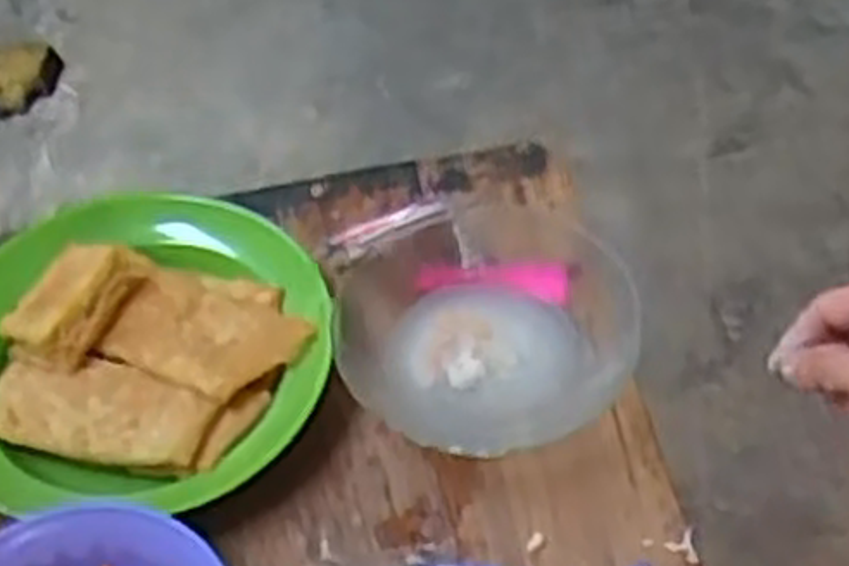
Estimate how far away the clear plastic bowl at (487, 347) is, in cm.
71.2
